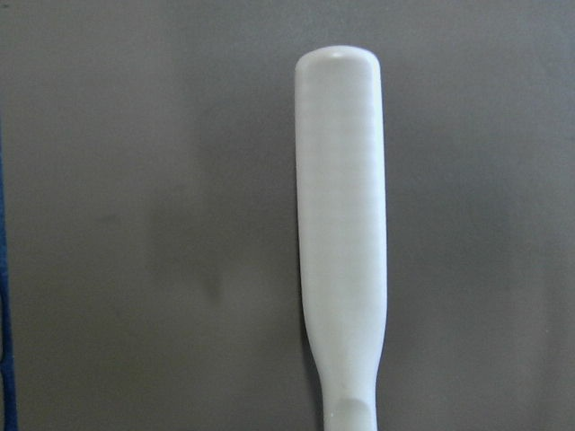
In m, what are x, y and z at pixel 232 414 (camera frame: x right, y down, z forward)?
(-0.034, 0.122, 0.253)

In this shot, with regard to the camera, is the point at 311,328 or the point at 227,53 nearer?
the point at 311,328

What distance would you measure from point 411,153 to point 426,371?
0.129 m

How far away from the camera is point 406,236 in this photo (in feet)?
0.801

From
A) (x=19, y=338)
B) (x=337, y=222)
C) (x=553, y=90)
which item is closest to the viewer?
(x=337, y=222)

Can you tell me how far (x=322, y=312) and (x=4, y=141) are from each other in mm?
222

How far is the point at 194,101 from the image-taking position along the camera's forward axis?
0.249 meters

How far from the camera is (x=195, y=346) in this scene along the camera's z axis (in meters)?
0.253

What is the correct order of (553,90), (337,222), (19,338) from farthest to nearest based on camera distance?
1. (19,338)
2. (553,90)
3. (337,222)

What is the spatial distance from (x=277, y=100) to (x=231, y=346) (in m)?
0.150

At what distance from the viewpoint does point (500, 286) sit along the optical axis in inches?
9.53

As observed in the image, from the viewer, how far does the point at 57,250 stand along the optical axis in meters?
0.257

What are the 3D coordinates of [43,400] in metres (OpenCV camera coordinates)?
(-0.154, 0.117, 0.259)

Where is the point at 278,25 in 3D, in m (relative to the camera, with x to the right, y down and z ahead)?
(-0.006, -0.111, 0.245)

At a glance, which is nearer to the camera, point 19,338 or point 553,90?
point 553,90

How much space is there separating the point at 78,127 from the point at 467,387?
0.281m

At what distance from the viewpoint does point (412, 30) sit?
0.241 meters

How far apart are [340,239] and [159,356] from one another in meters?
0.142

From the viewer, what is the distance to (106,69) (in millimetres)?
252

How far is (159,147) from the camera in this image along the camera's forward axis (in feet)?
0.824

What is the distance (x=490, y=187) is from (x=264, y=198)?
132 millimetres

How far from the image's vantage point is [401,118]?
0.242 m
